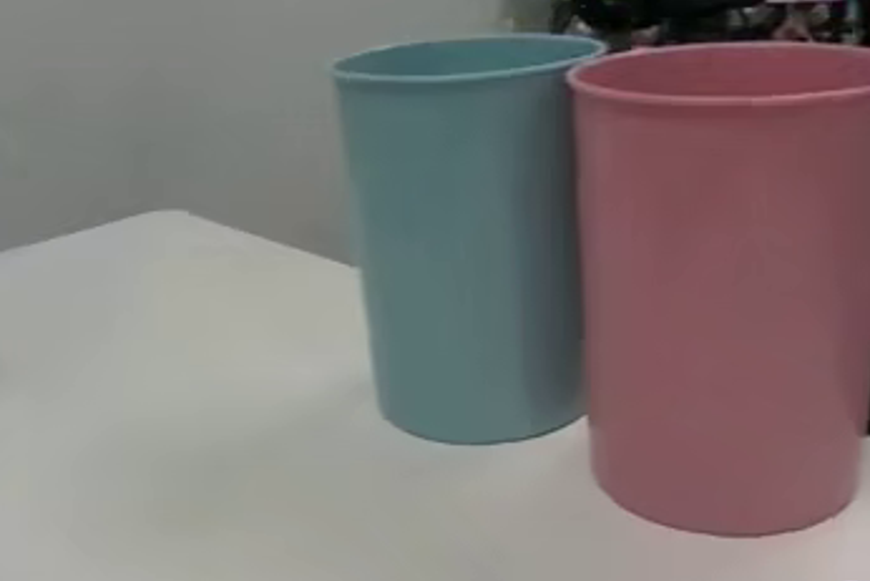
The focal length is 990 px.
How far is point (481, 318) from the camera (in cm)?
56.9
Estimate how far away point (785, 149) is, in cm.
41.2
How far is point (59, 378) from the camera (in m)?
0.734
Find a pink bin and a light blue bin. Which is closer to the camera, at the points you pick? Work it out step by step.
Pink bin: at (735, 247), depth: about 43.4 cm
Light blue bin: at (463, 184), depth: about 53.5 cm
Depths: 43.4 < 53.5
Closer to the camera: pink bin
